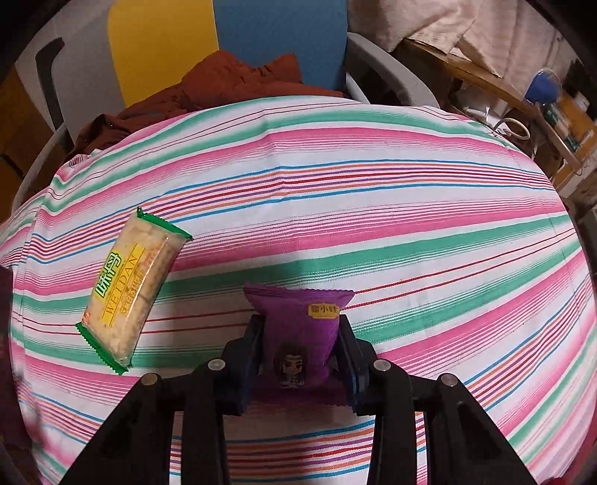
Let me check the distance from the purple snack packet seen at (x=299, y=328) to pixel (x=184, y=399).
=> Roughly 5.5 cm in a straight line.
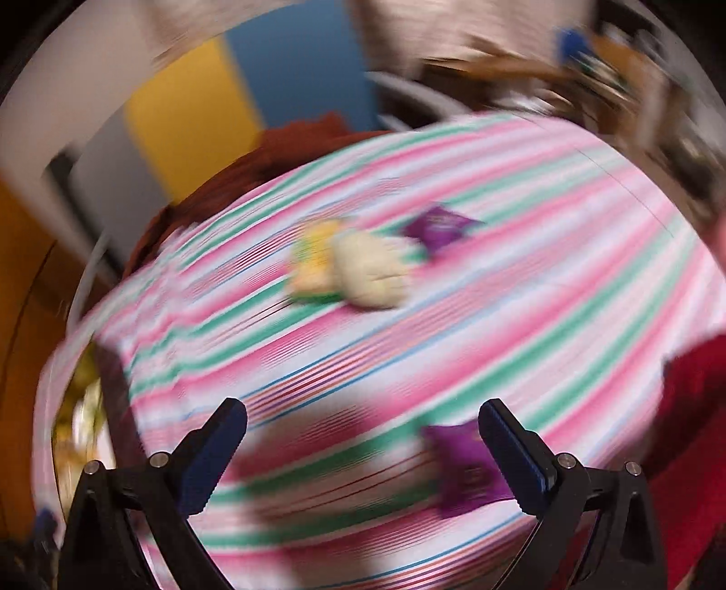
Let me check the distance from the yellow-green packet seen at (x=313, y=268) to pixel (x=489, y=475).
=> Roughly 21.8 cm in a straight line.
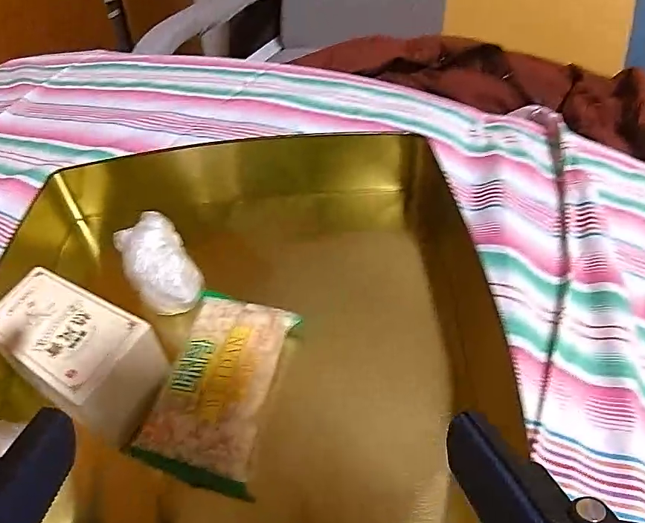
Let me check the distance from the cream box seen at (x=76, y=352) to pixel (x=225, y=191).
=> Roughly 17.5 cm in a straight line.
